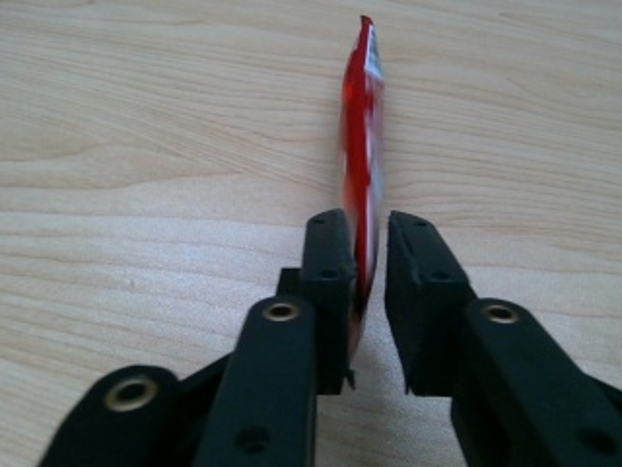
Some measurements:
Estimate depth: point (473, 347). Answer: around 6.5 cm
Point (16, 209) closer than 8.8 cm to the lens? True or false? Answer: false
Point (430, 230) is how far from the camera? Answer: around 9.3 cm
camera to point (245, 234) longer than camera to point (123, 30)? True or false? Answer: false
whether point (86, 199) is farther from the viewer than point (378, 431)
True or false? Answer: true
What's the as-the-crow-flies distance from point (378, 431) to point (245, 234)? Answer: around 7.5 cm
